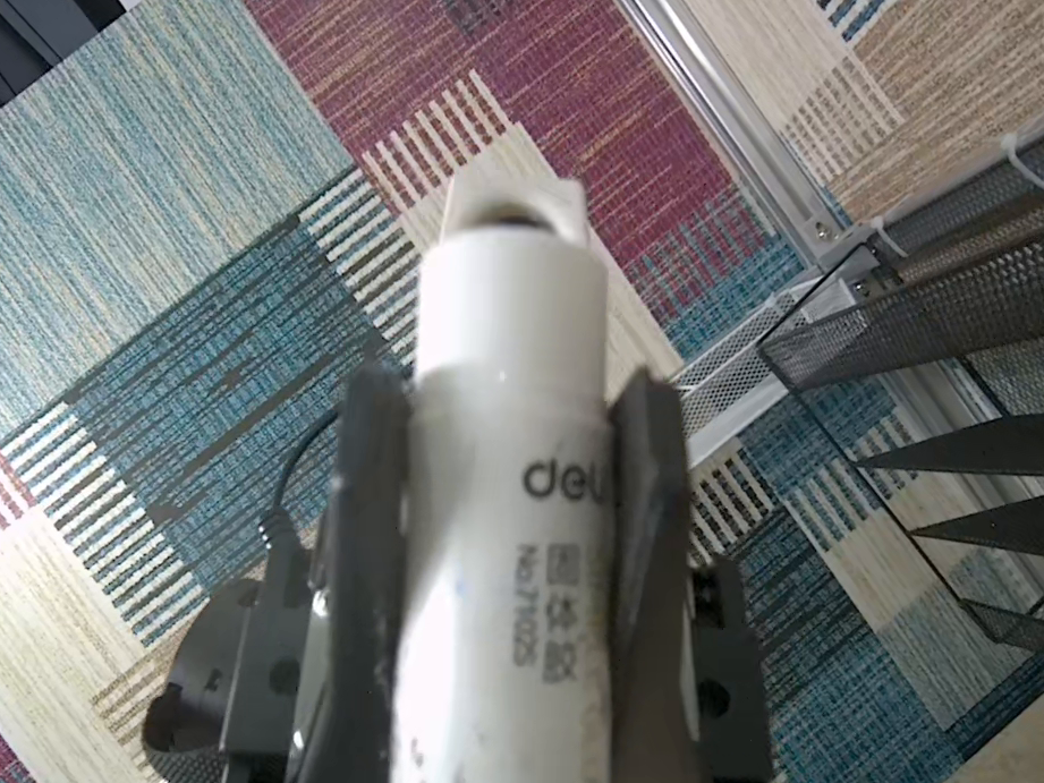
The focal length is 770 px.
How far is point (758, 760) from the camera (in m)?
0.138
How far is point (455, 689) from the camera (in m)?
0.079
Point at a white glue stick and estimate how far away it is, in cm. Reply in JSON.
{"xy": [503, 692], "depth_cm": 7.8}
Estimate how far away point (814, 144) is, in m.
0.645
